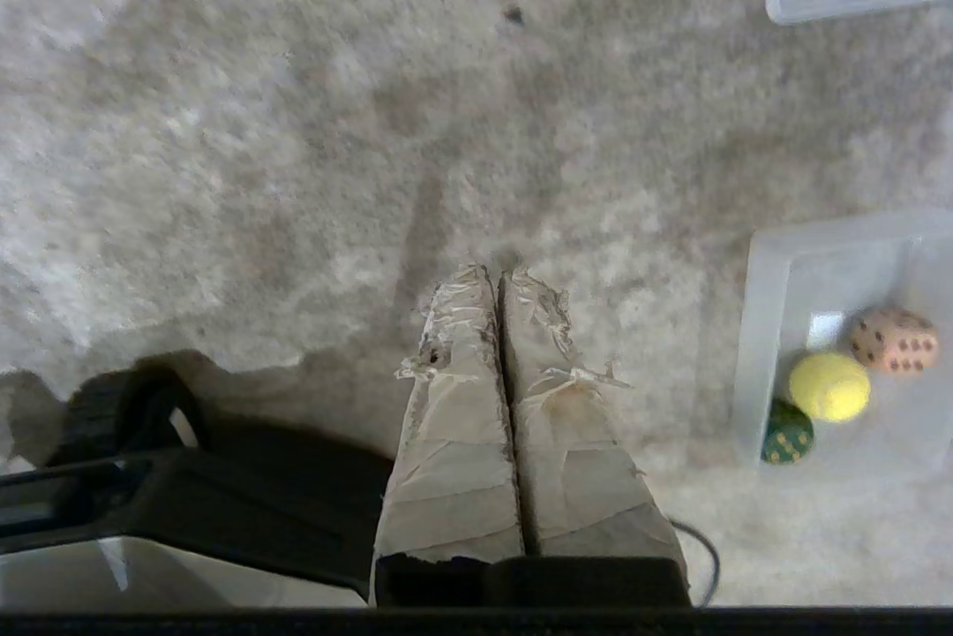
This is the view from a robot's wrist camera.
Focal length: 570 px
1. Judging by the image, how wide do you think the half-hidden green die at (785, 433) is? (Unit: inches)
1.9 inches
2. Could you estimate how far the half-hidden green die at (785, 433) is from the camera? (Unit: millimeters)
563 millimeters
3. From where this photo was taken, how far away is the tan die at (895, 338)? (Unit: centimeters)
51.6 centimeters
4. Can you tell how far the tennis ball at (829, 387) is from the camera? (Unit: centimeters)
53.6 centimeters
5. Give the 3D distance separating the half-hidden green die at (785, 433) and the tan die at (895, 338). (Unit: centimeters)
12.9 centimeters
